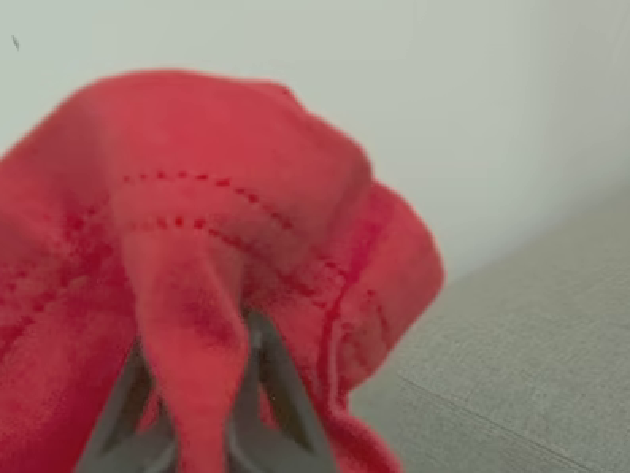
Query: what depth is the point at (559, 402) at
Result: 53.2 centimetres
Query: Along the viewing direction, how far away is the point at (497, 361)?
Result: 57.8 centimetres
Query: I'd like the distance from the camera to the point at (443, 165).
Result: 85.8 centimetres
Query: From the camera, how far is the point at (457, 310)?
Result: 64.6 centimetres
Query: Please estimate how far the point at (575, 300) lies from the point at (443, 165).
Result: 26.8 centimetres
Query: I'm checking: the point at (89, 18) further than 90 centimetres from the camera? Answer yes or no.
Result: no
